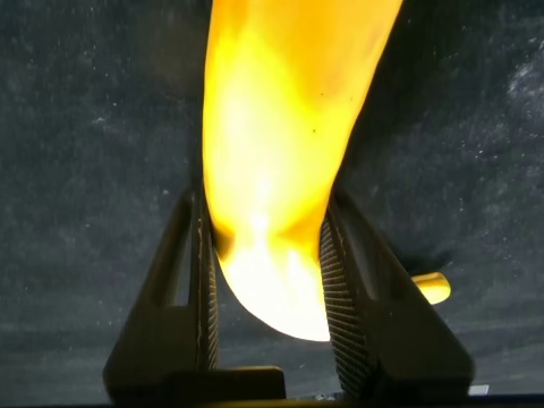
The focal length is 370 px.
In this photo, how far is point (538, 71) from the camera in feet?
0.365

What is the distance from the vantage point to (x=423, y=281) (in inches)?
7.06

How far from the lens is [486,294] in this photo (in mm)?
215

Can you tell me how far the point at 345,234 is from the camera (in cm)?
9.5

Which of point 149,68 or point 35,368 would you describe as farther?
point 35,368

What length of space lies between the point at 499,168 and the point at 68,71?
5.62 inches

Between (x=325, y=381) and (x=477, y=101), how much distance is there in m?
0.242

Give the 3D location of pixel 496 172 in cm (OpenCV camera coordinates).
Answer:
(8.1, -1.1, 14.1)

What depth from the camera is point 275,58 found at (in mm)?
72

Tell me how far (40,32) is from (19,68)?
0.038 ft

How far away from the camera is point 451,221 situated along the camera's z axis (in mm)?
159

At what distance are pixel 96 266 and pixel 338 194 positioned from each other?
0.103m

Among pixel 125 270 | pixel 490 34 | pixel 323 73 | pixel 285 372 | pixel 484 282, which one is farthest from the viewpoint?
pixel 285 372

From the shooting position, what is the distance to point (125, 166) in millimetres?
110

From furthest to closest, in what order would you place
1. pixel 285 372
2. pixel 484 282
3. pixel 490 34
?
pixel 285 372 > pixel 484 282 > pixel 490 34

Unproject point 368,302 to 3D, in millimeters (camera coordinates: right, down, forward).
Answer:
(19, 20, 77)

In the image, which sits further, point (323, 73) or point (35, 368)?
point (35, 368)

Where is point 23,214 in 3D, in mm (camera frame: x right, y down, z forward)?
(-86, 4, 118)

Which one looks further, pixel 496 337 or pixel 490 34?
pixel 496 337

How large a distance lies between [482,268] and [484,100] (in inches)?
4.20

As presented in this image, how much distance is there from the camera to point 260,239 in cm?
10.2

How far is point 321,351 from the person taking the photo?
244 mm

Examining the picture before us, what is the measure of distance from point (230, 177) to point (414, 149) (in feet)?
0.219
